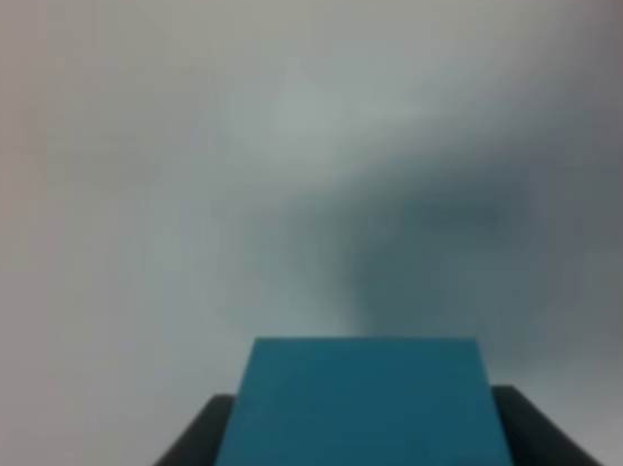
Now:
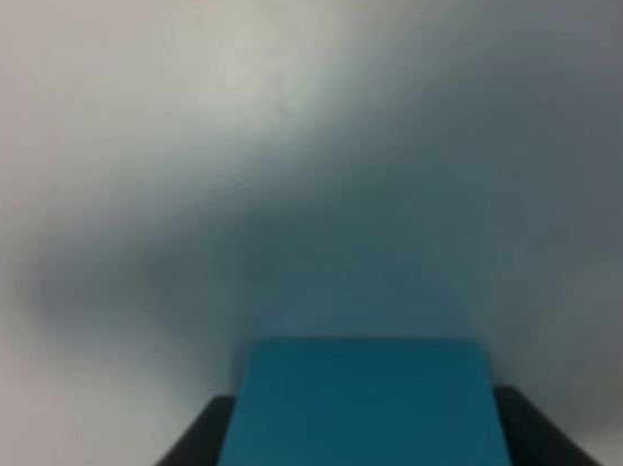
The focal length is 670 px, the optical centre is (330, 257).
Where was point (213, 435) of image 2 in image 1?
on the gripper
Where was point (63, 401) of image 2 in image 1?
out of view
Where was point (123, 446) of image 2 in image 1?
out of view
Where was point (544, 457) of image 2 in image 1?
on the gripper
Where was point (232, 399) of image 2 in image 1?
on the gripper
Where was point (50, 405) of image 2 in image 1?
out of view
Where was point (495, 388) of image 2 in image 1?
on the gripper
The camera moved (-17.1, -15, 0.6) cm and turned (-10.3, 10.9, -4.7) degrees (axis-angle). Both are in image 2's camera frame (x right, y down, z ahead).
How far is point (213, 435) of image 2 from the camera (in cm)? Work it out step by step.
In image 1: it moves with the camera, so can't triangulate
Depth by eye ≈ 10.0 cm
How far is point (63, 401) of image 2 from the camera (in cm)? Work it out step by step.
In image 1: out of view, so can't triangulate
Depth by eye ≈ 12.7 cm
